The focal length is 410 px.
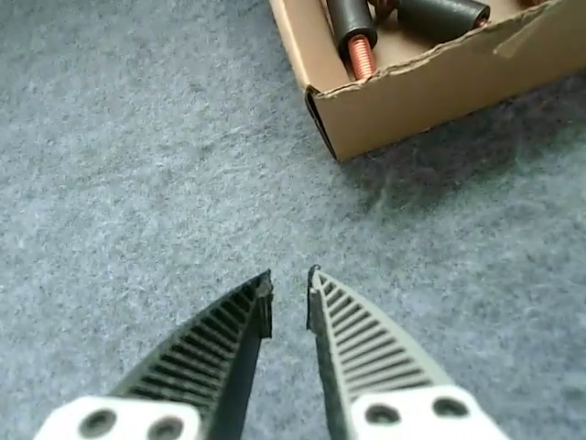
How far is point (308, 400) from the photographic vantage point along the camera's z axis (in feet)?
0.500

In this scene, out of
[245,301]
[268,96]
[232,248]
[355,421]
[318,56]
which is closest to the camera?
[355,421]

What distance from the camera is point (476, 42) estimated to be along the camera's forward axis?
0.127 m

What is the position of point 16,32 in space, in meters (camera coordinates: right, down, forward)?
(-0.195, -0.133, 0.290)

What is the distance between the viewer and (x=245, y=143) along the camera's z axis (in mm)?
199

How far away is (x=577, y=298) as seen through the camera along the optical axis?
0.138 metres

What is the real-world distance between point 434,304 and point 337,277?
1.47 inches

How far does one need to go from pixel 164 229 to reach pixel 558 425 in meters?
0.171

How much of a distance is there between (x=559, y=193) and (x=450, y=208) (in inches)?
1.47

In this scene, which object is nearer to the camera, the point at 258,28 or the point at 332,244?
the point at 332,244

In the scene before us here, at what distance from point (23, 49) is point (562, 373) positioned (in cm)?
34.9

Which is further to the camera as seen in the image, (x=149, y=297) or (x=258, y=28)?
(x=258, y=28)

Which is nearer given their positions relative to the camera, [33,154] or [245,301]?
[245,301]

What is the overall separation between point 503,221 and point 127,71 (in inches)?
8.40

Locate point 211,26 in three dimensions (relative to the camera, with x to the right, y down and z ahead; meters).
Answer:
(-0.046, -0.110, 0.234)

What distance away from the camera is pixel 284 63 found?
0.685 ft

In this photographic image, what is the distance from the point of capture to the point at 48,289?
8.11 inches

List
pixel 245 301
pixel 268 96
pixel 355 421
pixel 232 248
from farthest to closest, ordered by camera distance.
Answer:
pixel 268 96 → pixel 232 248 → pixel 245 301 → pixel 355 421

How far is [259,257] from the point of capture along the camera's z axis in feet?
0.582

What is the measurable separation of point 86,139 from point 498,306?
0.724 ft

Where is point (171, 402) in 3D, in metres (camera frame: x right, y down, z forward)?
(-0.023, 0.034, 0.077)

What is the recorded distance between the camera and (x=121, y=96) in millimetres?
236

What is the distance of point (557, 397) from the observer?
131mm
